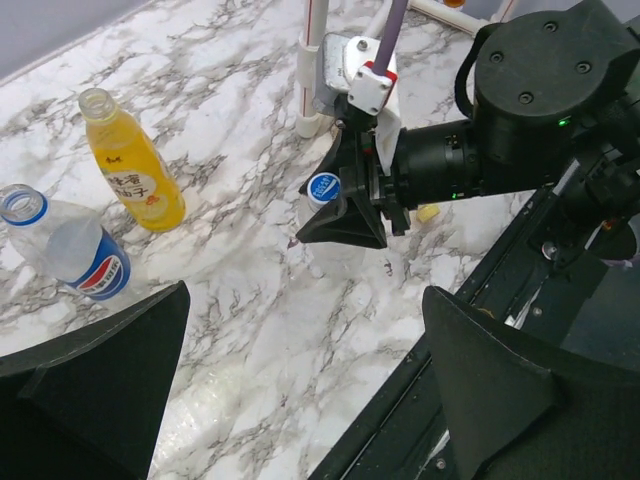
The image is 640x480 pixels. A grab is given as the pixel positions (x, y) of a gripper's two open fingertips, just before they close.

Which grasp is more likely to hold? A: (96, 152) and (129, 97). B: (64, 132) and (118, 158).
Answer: A

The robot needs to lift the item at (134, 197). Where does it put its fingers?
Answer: [[88, 153], [121, 92]]

